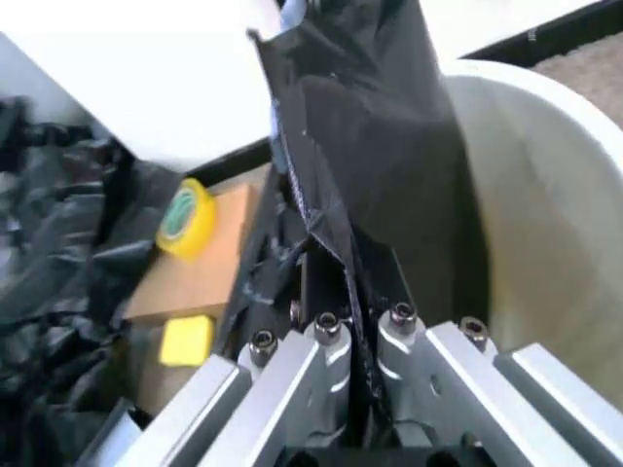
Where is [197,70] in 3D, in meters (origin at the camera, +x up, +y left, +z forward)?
(0.220, 0.195, 0.559)

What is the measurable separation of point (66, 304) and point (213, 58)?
463 millimetres

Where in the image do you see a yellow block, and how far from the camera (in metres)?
[187, 341], 0.587 metres

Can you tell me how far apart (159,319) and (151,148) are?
0.941ft

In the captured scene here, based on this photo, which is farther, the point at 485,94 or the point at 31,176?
the point at 31,176

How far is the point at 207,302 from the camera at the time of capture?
1.854 feet

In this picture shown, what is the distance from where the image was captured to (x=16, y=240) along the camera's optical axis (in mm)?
687

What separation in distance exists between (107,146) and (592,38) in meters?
0.969

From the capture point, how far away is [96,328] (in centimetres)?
62.6

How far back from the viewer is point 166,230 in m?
0.623

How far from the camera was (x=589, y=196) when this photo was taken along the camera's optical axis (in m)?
0.202

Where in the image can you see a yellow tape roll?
[186, 217]

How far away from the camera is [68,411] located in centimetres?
49.0

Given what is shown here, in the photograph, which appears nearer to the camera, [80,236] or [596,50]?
[596,50]

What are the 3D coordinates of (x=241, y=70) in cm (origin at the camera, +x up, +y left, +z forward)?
(21.7, 11.4, 55.2)

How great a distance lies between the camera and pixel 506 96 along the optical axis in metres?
0.227

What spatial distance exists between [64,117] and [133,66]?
517mm

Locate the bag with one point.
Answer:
(360, 175)

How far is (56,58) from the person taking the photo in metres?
0.561

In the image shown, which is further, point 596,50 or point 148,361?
point 148,361
